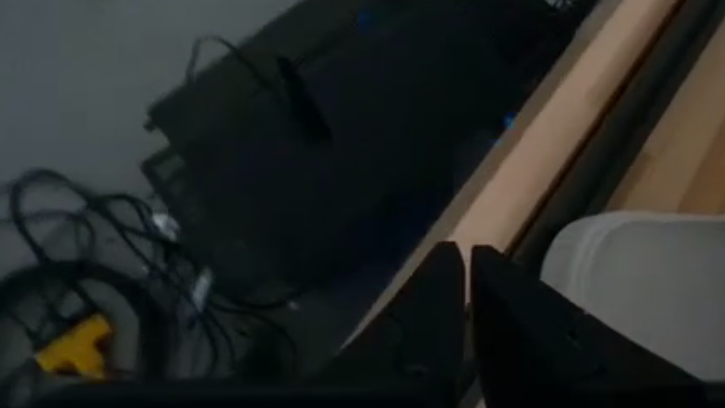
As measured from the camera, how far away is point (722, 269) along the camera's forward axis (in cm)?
22.5

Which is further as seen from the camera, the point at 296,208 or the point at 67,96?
the point at 67,96

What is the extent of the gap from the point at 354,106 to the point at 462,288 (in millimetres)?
527

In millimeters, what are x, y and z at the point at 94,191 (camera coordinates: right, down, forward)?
(-476, -24, 1030)

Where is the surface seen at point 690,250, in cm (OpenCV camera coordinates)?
(14.1, 2.0, 22.3)

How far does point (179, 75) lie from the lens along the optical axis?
107.8 centimetres

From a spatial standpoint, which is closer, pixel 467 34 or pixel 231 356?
pixel 467 34

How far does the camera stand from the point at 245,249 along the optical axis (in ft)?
1.90

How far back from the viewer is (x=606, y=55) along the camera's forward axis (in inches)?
9.99

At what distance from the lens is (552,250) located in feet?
0.69

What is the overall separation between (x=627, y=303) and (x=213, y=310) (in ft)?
2.87

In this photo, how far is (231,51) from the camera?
594 mm

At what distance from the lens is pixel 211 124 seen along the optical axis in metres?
0.58

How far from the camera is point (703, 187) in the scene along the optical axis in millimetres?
260

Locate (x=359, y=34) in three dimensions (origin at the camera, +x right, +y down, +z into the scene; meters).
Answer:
(-0.003, -0.189, 0.610)

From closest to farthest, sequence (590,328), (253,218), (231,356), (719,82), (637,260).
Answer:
(590,328)
(637,260)
(719,82)
(253,218)
(231,356)

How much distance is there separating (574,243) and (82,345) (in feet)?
3.12

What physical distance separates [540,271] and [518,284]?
0.467 ft

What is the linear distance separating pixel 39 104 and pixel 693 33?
108.1 centimetres

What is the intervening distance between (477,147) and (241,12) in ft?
2.28

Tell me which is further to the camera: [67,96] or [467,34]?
[67,96]

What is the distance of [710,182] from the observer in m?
0.26

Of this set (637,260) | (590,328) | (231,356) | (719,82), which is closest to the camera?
(590,328)
